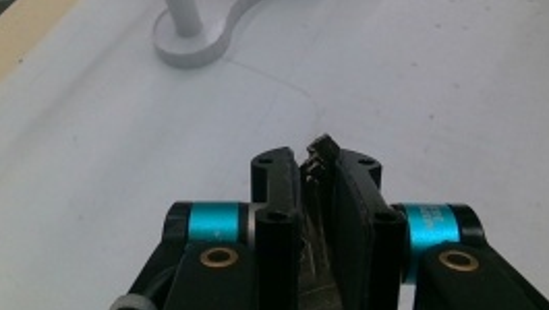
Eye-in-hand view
What distance separates point (x=199, y=40) from the camera in inches? Number only.
=> 13.3
what's the real distance point (x=359, y=48) to point (x=390, y=129)
Measure in inches. Number only.
=> 2.9
How much distance separates the camera from point (x=311, y=17) in inches? Number only.
=> 14.0
Please report the distance between the lens and point (x=359, y=48). Measure in inches. Number only.
=> 13.3
